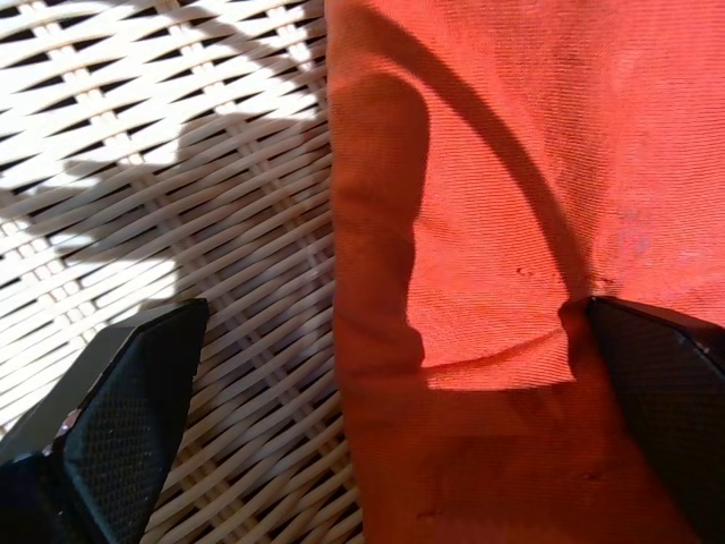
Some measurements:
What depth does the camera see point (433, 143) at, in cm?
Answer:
10.9 cm
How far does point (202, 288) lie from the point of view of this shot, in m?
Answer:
0.124 m
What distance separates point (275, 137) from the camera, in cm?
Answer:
13.3 cm
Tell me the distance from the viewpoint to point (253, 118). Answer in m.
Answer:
0.132 m
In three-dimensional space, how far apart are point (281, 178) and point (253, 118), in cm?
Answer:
2.0 cm
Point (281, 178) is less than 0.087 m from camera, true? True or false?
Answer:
false
